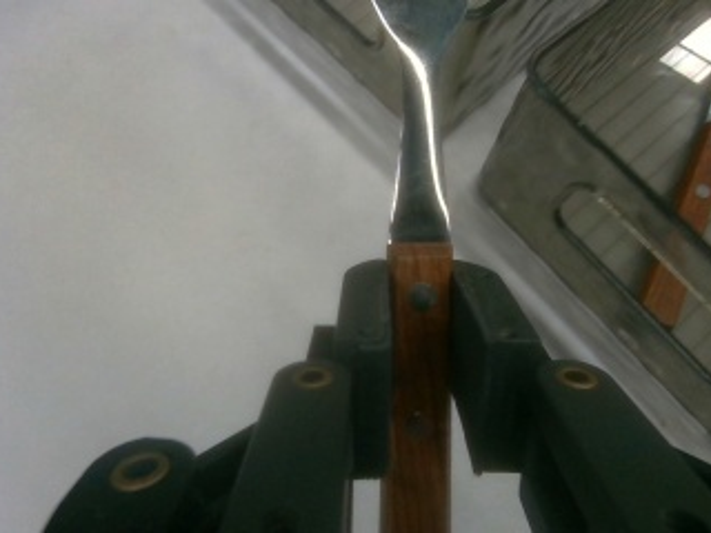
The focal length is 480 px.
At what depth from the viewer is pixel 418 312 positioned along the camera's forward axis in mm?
83

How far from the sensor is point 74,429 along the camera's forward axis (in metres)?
0.18

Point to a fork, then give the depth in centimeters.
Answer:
(418, 323), 8.4 centimeters

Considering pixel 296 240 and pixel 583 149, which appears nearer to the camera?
pixel 583 149

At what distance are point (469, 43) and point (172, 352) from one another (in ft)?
0.51

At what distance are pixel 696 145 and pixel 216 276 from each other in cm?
21.8

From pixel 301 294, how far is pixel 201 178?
0.223 feet

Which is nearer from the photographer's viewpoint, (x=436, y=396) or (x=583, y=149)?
(x=436, y=396)

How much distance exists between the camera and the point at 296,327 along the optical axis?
0.20 meters

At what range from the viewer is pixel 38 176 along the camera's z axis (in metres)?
0.21

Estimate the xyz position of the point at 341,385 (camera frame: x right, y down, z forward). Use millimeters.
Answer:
(-2, 16, 65)

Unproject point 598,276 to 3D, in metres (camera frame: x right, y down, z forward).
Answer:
(0.088, 0.004, 0.170)

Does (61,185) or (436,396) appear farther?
(61,185)

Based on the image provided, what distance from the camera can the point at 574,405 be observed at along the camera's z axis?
0.06 metres

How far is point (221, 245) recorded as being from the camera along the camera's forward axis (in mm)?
204

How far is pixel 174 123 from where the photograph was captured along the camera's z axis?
0.718 ft

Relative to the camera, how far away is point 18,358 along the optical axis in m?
0.19

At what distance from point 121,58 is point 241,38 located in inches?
2.20
